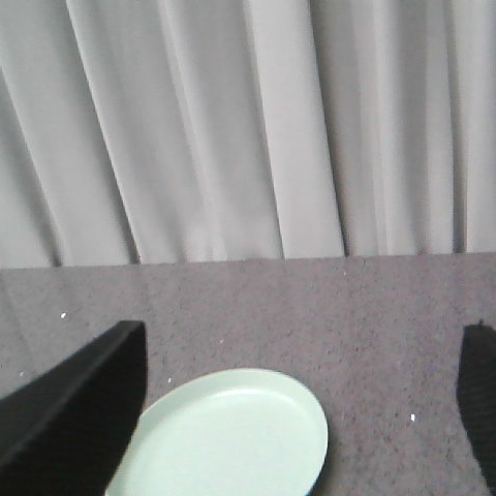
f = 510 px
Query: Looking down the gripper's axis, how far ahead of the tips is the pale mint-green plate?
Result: 0.276 meters
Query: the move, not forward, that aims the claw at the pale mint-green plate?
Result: left: 0.061 meters / down: 0.277 meters
